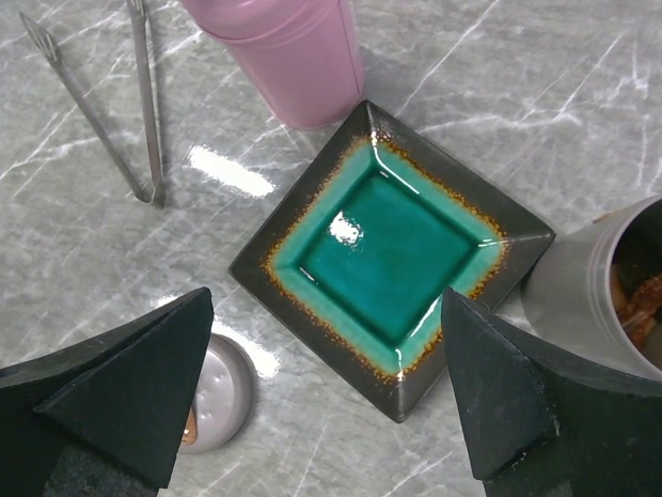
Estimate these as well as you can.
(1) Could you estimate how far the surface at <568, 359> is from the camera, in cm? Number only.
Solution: 8.6
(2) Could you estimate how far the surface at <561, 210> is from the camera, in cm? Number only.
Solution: 36.8
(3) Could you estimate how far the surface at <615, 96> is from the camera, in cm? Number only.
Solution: 37.2
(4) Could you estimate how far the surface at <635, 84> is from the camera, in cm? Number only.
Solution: 37.0
